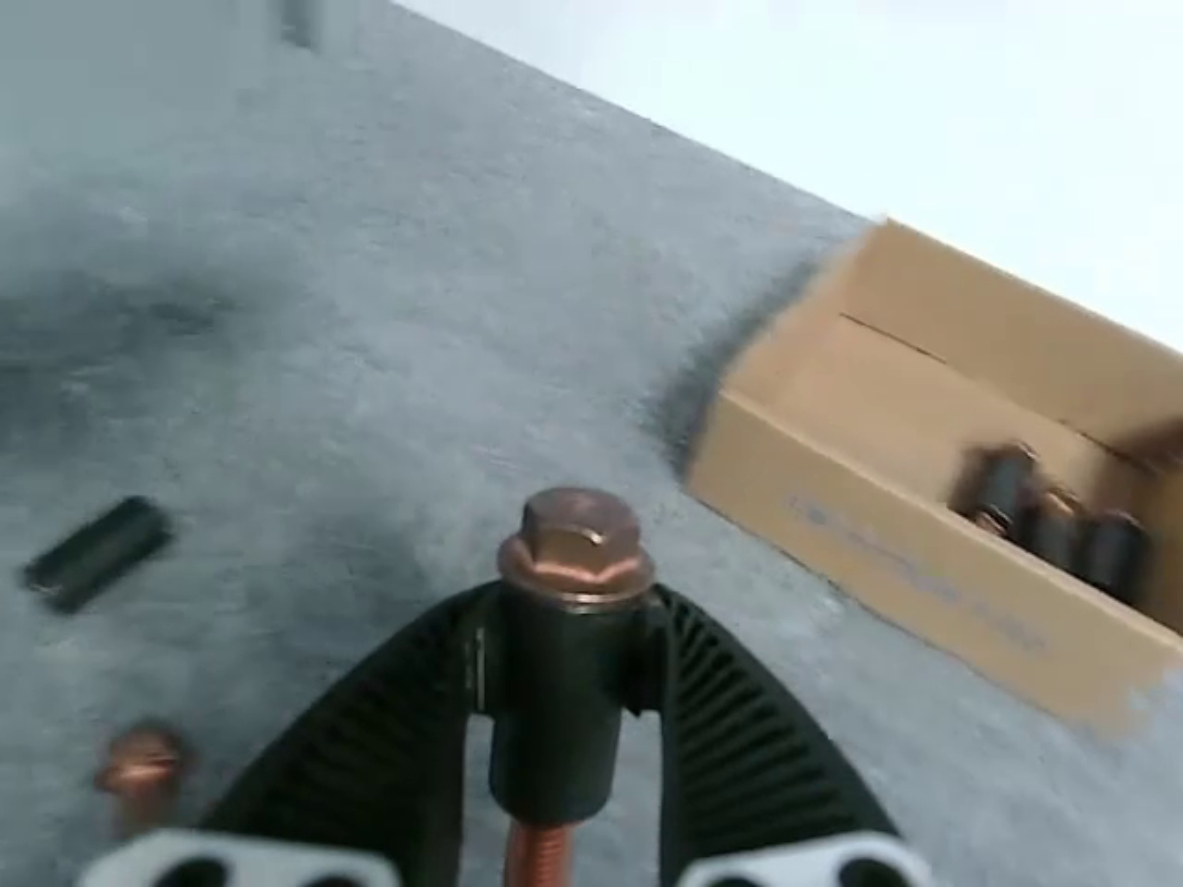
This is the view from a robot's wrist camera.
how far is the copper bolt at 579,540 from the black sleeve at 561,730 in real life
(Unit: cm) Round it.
3 centimeters
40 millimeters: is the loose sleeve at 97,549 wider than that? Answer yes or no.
no
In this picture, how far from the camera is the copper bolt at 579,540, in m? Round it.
0.11 meters
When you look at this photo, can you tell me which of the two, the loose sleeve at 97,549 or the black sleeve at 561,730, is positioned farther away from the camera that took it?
the loose sleeve
